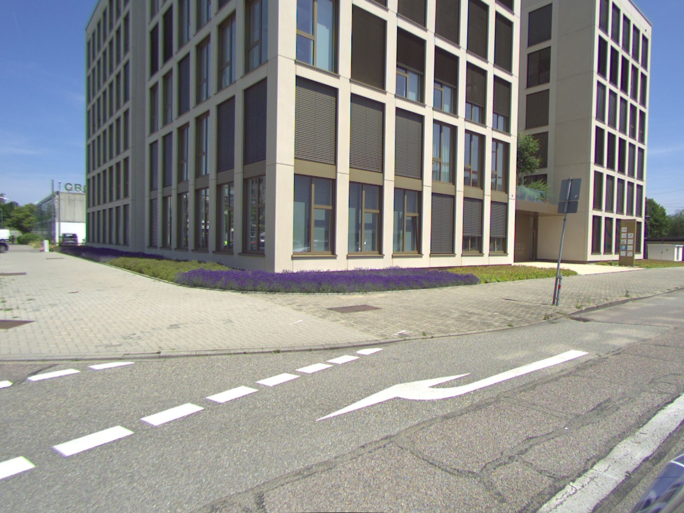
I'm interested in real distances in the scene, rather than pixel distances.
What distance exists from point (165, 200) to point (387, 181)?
14673 mm

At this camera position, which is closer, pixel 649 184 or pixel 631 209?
pixel 631 209

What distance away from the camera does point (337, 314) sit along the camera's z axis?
9279mm

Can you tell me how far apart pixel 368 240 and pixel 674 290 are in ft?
40.9

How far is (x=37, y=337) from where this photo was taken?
6.82 m

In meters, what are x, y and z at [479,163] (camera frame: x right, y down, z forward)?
(7.87, -5.16, 24.29)

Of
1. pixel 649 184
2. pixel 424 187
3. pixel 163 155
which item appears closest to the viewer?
pixel 424 187

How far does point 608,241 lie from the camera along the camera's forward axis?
120 ft

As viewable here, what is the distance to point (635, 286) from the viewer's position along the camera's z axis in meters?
17.4

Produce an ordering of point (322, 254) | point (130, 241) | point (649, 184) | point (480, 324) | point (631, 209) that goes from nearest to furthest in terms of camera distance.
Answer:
point (480, 324) < point (322, 254) < point (130, 241) < point (631, 209) < point (649, 184)

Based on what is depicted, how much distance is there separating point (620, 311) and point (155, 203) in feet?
83.0

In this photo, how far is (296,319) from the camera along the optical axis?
8.73 m

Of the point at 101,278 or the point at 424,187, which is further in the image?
the point at 424,187

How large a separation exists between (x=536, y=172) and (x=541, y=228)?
15.7 feet

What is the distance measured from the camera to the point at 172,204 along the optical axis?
78.3 ft

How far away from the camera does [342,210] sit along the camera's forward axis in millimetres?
17300

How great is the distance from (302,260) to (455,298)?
20.1ft

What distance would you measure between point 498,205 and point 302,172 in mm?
13944

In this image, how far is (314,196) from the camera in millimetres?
17062

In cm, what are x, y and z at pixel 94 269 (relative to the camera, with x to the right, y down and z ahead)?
(-1065, 54, 1833)

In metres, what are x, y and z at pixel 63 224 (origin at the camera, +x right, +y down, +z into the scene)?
(-39.89, -4.39, 60.96)

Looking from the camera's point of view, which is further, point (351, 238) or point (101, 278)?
point (351, 238)

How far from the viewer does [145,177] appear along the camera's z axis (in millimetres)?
28076
